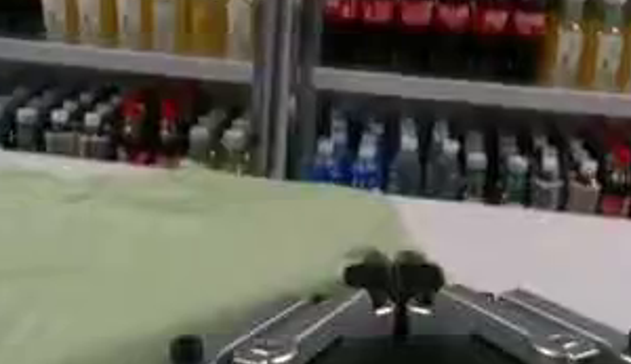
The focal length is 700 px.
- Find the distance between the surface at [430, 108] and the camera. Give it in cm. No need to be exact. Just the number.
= 153
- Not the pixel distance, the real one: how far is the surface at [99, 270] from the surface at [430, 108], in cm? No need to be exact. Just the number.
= 113
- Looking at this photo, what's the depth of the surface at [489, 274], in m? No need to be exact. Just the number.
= 0.52
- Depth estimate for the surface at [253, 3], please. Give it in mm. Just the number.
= 1311
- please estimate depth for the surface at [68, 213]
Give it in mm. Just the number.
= 568
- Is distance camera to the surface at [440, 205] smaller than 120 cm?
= yes
